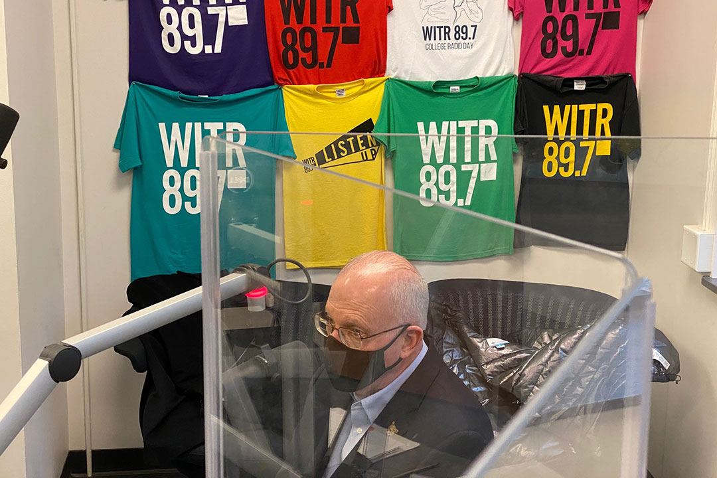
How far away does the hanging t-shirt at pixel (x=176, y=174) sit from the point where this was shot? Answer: 392 centimeters
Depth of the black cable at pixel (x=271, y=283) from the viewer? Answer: 168 centimeters
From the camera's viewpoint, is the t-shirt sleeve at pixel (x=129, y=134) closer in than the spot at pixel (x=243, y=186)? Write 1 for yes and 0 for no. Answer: 0
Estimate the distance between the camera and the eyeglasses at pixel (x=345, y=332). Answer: 159 centimeters
